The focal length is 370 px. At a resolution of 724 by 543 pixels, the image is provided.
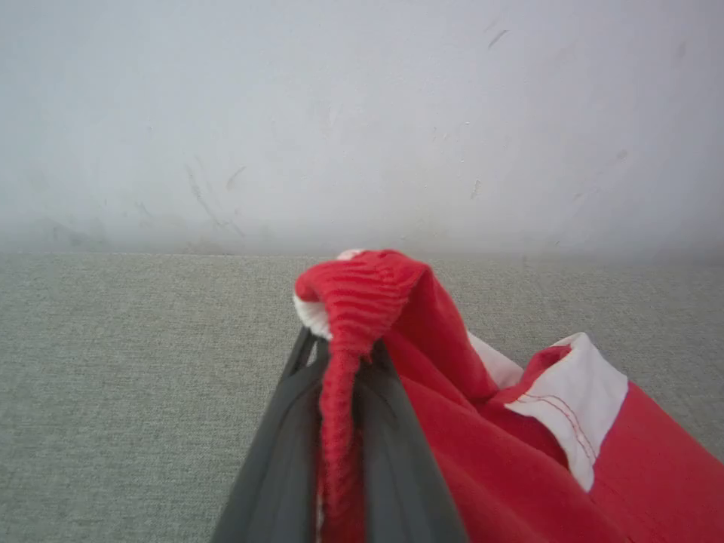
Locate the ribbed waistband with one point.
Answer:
(363, 291)

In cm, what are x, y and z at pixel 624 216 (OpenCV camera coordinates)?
(26.3, -5.5, 37.6)

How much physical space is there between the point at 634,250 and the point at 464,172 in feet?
0.746

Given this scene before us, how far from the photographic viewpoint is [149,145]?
31.9cm

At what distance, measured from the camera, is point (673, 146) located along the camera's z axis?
318 millimetres

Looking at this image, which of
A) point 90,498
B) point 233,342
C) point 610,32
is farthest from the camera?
point 610,32

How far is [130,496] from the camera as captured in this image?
0.501ft

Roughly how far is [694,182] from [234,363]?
1.406 feet

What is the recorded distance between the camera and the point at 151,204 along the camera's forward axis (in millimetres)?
369

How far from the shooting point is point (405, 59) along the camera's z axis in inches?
10.55

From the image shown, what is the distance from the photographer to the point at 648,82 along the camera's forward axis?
0.277 m

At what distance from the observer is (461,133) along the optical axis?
0.312 m

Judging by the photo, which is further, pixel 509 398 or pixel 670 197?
pixel 670 197

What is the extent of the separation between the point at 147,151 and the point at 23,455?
0.836 feet

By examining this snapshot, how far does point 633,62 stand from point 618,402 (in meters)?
0.243

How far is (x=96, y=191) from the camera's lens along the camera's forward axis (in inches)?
14.07

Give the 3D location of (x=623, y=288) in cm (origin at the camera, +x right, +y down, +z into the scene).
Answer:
(20.5, 1.4, 29.6)

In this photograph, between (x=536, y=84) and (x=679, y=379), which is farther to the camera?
(x=536, y=84)
